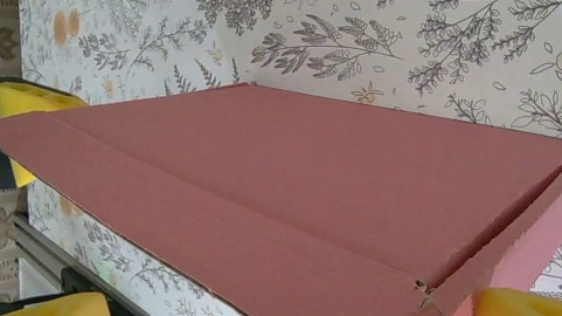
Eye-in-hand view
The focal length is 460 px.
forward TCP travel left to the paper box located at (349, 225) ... 0.9 inches
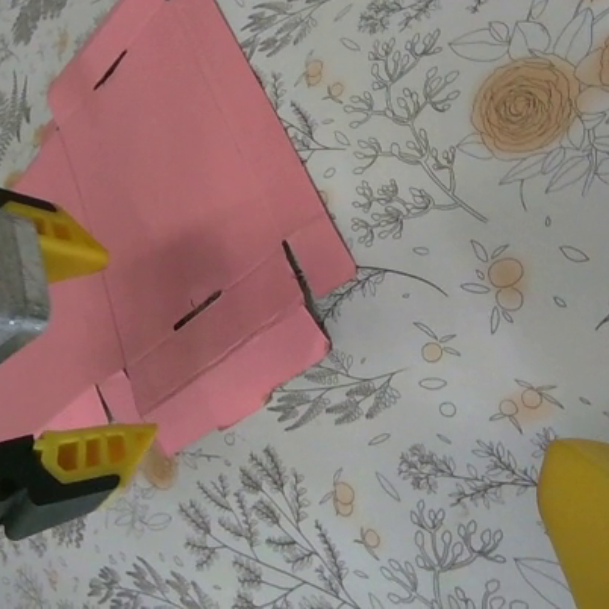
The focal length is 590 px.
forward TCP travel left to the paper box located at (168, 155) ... 11.2 inches
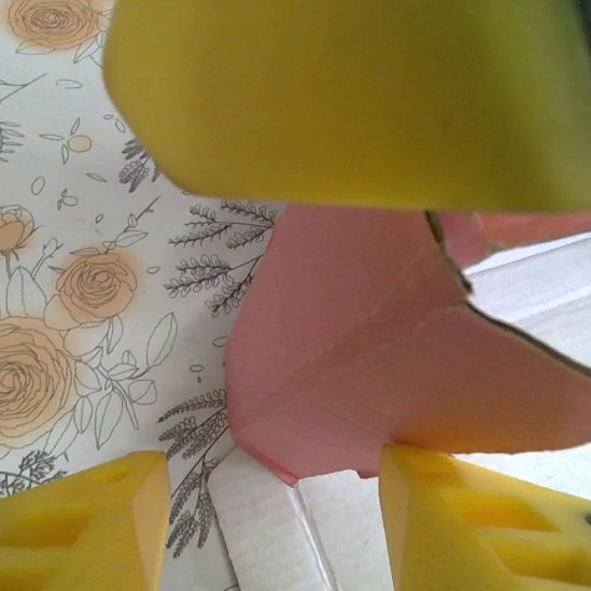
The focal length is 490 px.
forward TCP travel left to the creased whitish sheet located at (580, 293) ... 4.6 inches
